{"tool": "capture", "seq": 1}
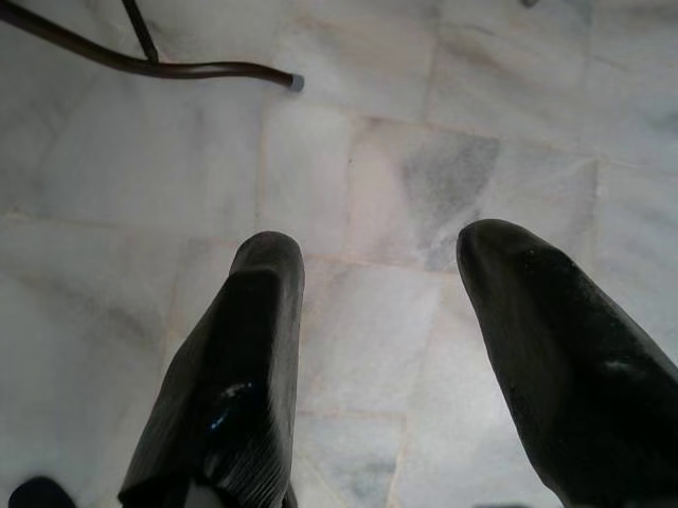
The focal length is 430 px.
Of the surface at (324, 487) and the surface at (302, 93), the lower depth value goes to the surface at (324, 487).
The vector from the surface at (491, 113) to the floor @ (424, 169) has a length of 17.5 cm.
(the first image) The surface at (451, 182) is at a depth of 73.5 cm.
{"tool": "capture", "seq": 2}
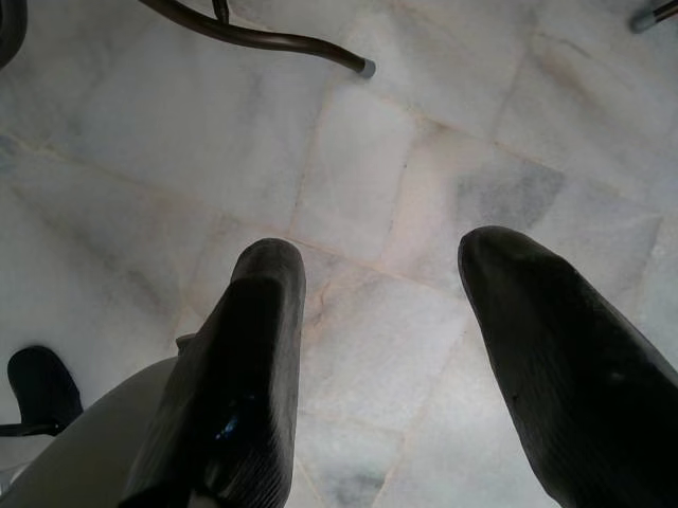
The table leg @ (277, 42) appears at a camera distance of 54.8 cm.
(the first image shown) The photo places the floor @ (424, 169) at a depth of 73.5 cm.
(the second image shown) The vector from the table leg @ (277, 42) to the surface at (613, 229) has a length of 61.0 cm.
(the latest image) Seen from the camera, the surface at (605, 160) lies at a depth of 71.4 cm.
